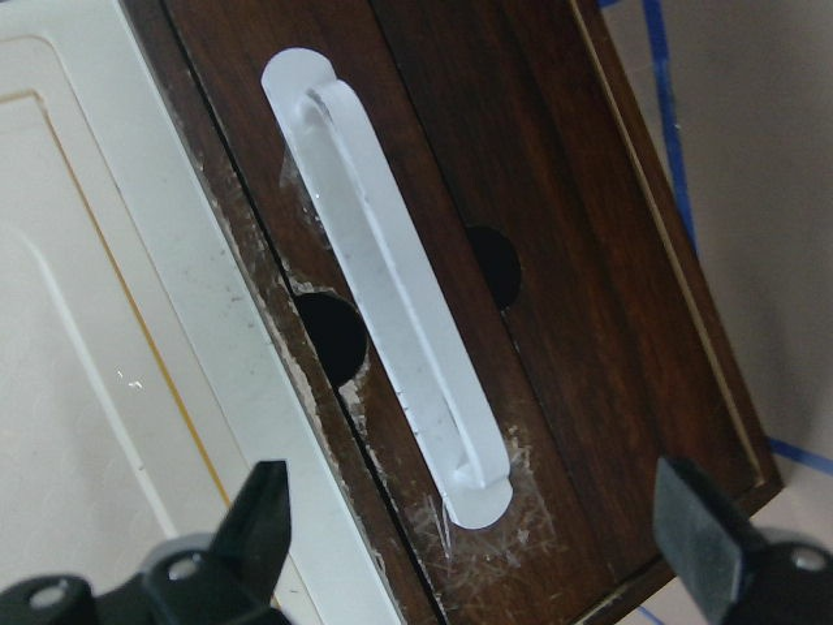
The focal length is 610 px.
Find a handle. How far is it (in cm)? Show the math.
Position in the image: (392, 353)
Edge pixels: (292, 48), (494, 521)
Span in the image = √((494 - 292)² + (521 - 48)²) = 514 px
Actual span ≈ 20.8 cm
Depth = focal length · actual span / span in the image = 610 · 20.8 / 514 = 24.7 cm
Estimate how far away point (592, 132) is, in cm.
29.0
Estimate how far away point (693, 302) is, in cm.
30.5
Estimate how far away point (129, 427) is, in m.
0.22
